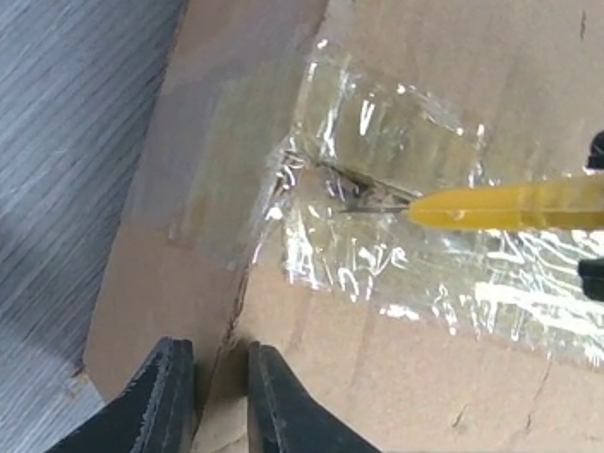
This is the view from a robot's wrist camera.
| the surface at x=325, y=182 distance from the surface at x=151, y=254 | 7 centimeters |
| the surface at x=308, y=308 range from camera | 15 centimeters |
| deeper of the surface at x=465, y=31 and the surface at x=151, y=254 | The surface at x=151, y=254 |
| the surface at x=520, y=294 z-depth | 18 centimeters |
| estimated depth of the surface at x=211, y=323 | 15 centimeters |
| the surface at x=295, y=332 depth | 15 centimeters |
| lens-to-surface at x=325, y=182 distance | 15 centimeters |
